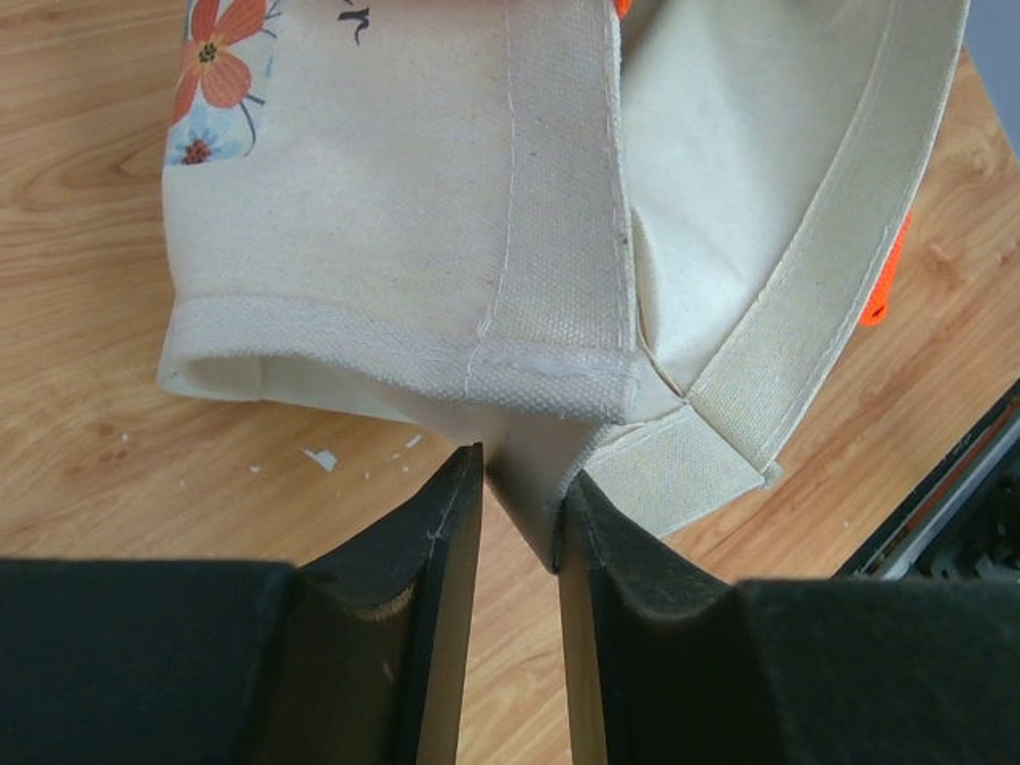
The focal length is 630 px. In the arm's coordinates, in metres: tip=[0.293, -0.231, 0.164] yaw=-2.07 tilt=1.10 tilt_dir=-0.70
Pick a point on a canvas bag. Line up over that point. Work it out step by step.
Canvas bag: at (475, 230)
Going straight down, the gripper lands at: (516, 465)
Error right in the image ≈ -0.022 m
Error up in the image ≈ 0.043 m
Image right, in the arm's axes = (cos(yaw), sin(yaw)) = (cos(-2.07), sin(-2.07)) = (-0.479, -0.878)
Image up, in the arm's axes = (-sin(yaw), cos(yaw)) = (0.878, -0.479)
Move = error right * image right + error up * image up = -0.022 * (-0.479, -0.878) + 0.043 * (0.878, -0.479) = (0.048, -0.001) m
New position = tip + move = (0.293, -0.231) + (0.048, -0.001) = (0.341, -0.232) m
Distance to move = sqrt(0.048^2 + (-0.001)^2) = 0.048 m
Lined up before the move (within 0.02 m)? 0.048 >= 0.02, so no
